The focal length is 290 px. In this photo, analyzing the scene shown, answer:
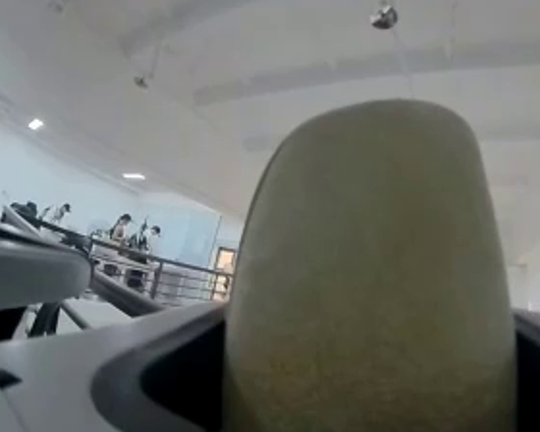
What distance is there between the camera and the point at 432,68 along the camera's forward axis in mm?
2744

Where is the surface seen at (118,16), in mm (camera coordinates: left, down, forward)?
(2268, -2567, 3489)

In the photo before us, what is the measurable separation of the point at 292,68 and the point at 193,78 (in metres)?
1.799

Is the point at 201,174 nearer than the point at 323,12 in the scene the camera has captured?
No

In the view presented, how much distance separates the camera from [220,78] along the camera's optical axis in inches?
174.33

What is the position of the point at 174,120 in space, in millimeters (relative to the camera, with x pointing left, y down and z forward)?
(1779, -1652, 5239)

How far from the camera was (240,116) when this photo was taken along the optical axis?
17.279 feet

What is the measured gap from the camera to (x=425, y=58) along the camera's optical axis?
109.00 inches

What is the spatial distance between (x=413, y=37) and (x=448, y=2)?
26.49 inches

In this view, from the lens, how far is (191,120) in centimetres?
540.7

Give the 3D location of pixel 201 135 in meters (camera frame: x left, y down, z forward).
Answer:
(1.347, -1.481, 5.606)

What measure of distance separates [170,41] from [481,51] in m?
4.138

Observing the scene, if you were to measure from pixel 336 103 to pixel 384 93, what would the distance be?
80.8 centimetres

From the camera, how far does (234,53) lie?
12.272ft

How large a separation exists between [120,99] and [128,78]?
0.362 metres

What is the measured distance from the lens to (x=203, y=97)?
5.004 metres

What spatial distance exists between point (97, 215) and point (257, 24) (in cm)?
559.1

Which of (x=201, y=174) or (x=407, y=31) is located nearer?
(x=407, y=31)

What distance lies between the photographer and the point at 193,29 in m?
3.480

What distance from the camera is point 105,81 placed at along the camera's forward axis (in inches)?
170.35
